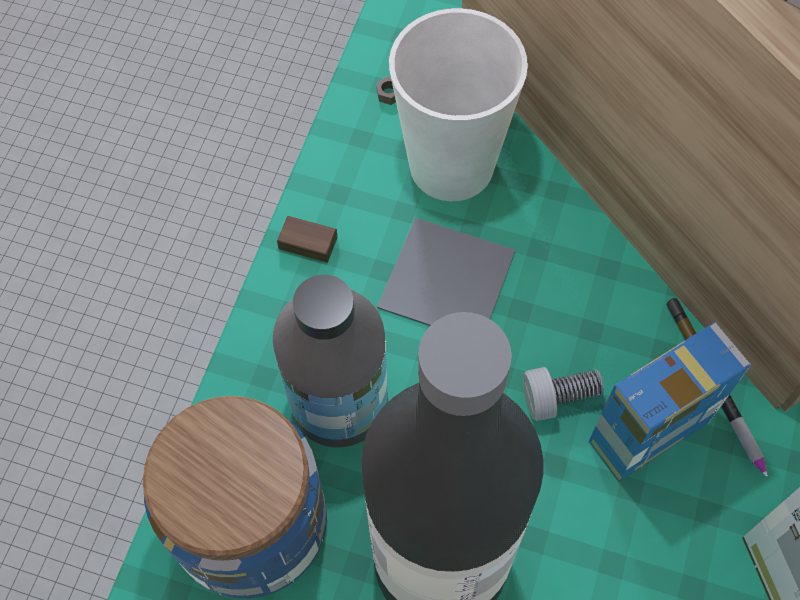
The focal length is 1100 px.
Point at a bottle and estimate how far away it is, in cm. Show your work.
Location: (331, 361)
Endpoints: (280, 373), (385, 347)
Span in the image = √((385 - 280)² + (373 - 347)²) = 108 px
True span ≈ 5.6 cm
Depth = focal length × true span / span in the image = 1100 × 5.6 / 108 = 57.0 cm
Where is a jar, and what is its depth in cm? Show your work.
Location: (235, 496)
Endpoints: (149, 520), (318, 476)
Span in the image = √((318 - 149)² + (520 - 476)²) = 175 px
True span ≈ 8.7 cm
Depth = focal length × true span / span in the image = 1100 × 8.7 / 175 = 54.7 cm
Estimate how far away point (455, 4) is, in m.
0.80
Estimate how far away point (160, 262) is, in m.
1.76
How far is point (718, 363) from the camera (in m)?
0.58
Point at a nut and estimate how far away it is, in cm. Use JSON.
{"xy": [383, 95], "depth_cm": 75.7}
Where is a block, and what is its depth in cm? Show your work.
Location: (307, 239)
Endpoints: (281, 231), (333, 246)
Span in the image = √((333 - 281)² + (246 - 231)²) = 54 px
True span ≈ 3.5 cm
Depth = focal length × true span / span in the image = 1100 × 3.5 / 54 = 71.3 cm
